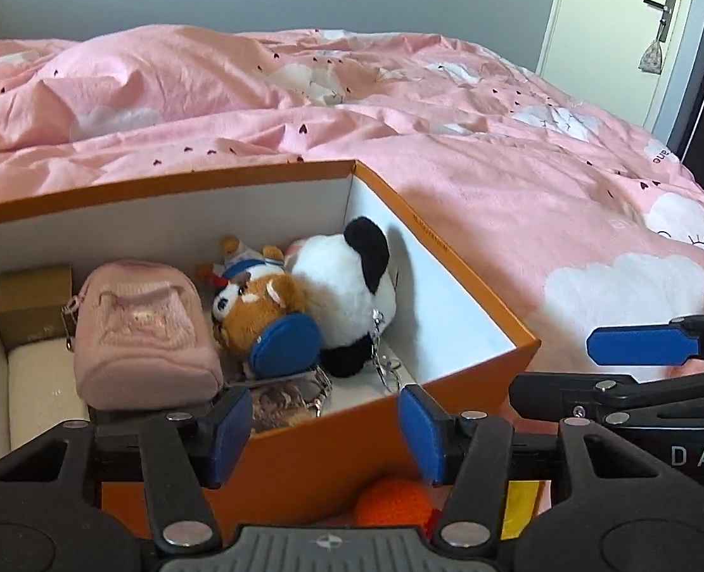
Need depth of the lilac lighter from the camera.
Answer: The camera can't see the lilac lighter from here.
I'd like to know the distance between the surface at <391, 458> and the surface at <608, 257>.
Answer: about 8.5 in
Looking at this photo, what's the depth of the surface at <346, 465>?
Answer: about 8.5 in
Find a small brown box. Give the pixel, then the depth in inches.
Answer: <32, 301>, 10.3 in
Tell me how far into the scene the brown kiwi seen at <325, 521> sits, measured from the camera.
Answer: No brown kiwi in view, so I can't say.
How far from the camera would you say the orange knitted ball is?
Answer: about 9.1 in
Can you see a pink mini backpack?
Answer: yep
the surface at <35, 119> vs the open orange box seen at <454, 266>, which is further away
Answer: the surface at <35, 119>
